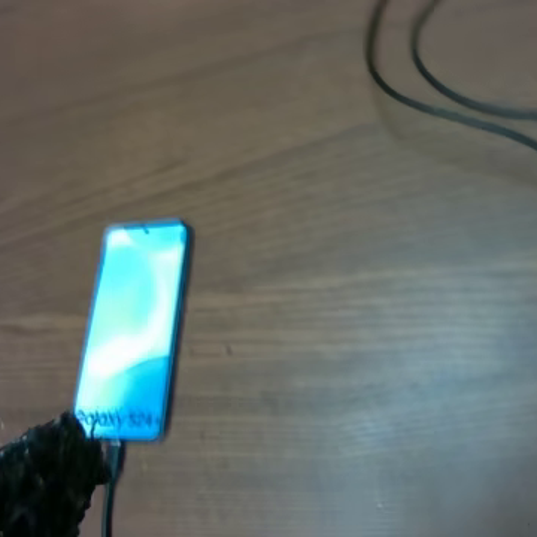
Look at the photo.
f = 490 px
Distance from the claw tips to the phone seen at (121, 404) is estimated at twenty-nine centimetres.
